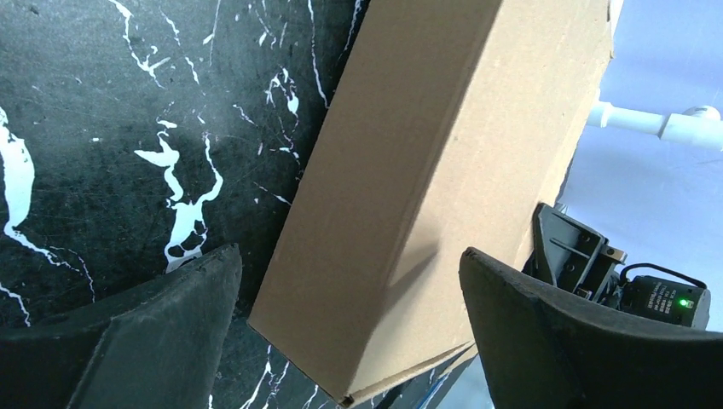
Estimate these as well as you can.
depth of the box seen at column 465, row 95	13 centimetres
lateral correction for the box	right
